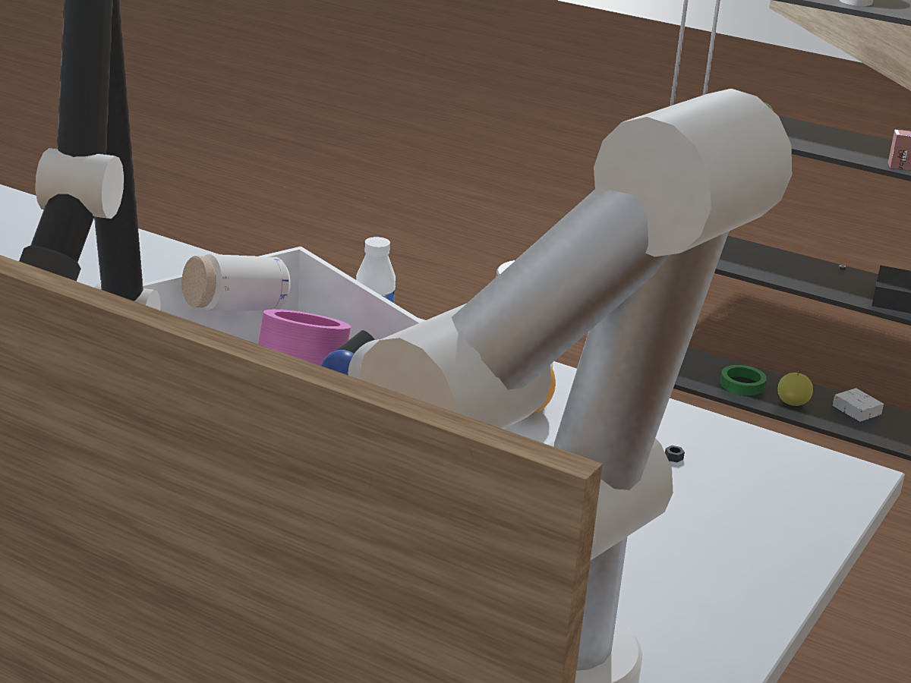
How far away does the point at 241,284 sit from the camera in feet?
5.857

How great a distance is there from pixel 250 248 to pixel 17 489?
2948 mm

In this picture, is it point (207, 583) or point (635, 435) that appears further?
point (635, 435)

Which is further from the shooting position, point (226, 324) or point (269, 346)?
point (226, 324)

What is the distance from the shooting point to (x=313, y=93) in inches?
203.31

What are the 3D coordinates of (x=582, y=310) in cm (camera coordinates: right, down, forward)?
(9.3, -2.3, 112.9)

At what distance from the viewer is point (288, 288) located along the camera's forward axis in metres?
1.824

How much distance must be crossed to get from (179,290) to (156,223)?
231.5 cm

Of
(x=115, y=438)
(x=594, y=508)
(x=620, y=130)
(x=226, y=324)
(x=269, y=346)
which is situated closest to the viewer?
(x=594, y=508)

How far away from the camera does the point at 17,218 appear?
2241 millimetres

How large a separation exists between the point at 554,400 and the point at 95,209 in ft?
2.257

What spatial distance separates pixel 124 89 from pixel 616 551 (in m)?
0.646

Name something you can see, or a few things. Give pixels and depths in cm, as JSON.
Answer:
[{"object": "nut", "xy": [675, 454], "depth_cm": 173.3}, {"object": "jar", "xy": [235, 282], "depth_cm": 178.0}]

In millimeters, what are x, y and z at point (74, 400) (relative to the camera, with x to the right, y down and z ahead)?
(-242, 37, 979)

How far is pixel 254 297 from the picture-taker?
180.2cm

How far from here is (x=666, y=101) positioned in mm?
5356

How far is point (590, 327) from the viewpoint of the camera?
3.768 feet

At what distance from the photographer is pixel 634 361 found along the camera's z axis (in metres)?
1.179
